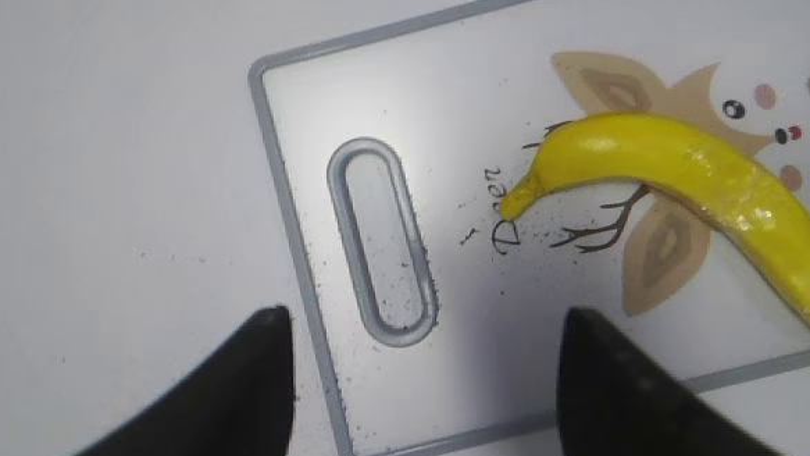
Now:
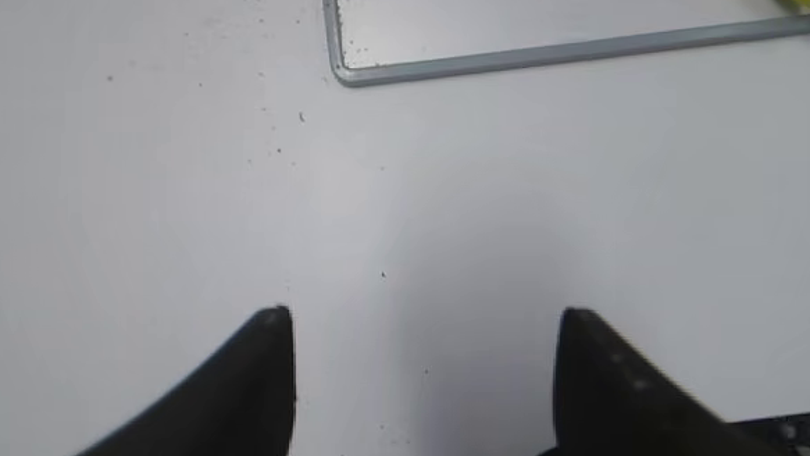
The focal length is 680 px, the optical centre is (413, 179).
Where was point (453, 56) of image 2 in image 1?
[470, 429]
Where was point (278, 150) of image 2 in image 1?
out of view
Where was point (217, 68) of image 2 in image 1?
out of view
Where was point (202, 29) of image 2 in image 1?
hidden
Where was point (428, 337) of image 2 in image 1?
out of view
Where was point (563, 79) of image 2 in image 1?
hidden
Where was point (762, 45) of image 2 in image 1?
[802, 376]
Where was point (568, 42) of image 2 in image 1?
hidden
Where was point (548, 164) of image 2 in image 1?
out of view
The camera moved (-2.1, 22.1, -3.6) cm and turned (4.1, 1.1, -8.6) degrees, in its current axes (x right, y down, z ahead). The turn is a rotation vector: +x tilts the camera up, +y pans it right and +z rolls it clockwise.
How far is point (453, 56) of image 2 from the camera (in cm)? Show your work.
In image 1: (470, 429)
Lens distortion: small
Corrected for the turn = (470, 429) rotated by (-4.1, -1.1, 8.6) degrees = (416, 490)
Disparity in y = 490 − 56 = 434 px
Pixels from centre = 490 − 179 = 311 px
Depth = (focal length × move down − pixels from centre × move ahead) ÷ disparity = (680 × 22.1 − 311 × (-3.6)) ÷ 434 = (15028 − (-1119.6)) ÷ 434 = 16147.6 ÷ 434 = 37.2 cm
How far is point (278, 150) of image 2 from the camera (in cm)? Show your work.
In image 1: out of view, so can't triangulate
Depth ≈ 37.5 cm
